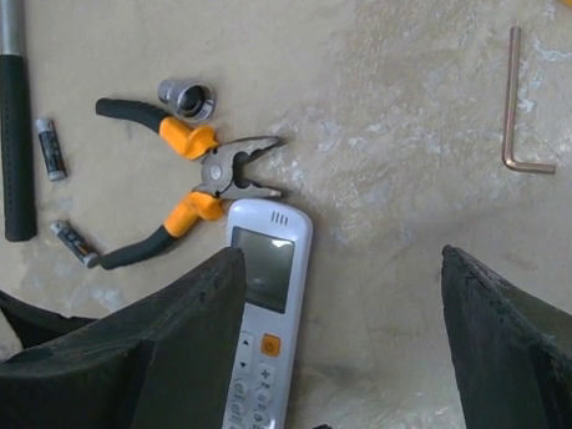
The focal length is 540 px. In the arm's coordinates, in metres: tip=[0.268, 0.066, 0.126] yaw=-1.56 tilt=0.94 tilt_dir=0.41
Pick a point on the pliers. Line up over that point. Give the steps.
Pliers: at (196, 146)
Spot straight below the gripper: (456, 230)
Offset right in the image: about -0.137 m
Offset up in the image: about 0.040 m
Image right, in the arm's axes = (cos(yaw), sin(yaw)) = (cos(-1.56), sin(-1.56)) = (0.011, -1.000)
Image up, in the arm's axes = (-sin(yaw), cos(yaw)) = (1.000, 0.011)
Move = offset right * image right + offset up * image up = -0.137 * (0.011, -1.000) + 0.040 * (1.000, 0.011) = (0.038, 0.137) m
New position = tip + move = (0.268, 0.066) + (0.038, 0.137) = (0.306, 0.203) m
Distance to move = sqrt(0.038^2 + 0.137^2) = 0.142 m
Lined up to begin with (within 0.02 m)? 0.142 >= 0.02, so no
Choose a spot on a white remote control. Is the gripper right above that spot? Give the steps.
White remote control: at (269, 227)
Spot straight below the gripper: (456, 230)
Offset right in the image: about -0.086 m
Offset up in the image: about -0.001 m
Image right, in the arm's axes = (cos(yaw), sin(yaw)) = (cos(-1.56), sin(-1.56)) = (0.011, -1.000)
Image up, in the arm's axes = (-sin(yaw), cos(yaw)) = (1.000, 0.011)
Move = offset right * image right + offset up * image up = -0.086 * (0.011, -1.000) + (-0.001) * (1.000, 0.011) = (-0.002, 0.086) m
New position = tip + move = (0.268, 0.066) + (-0.002, 0.086) = (0.266, 0.152) m
Distance to move = sqrt((-0.002)^2 + 0.086^2) = 0.086 m
Lined up (within 0.02 m)? 0.086 >= 0.02, so no
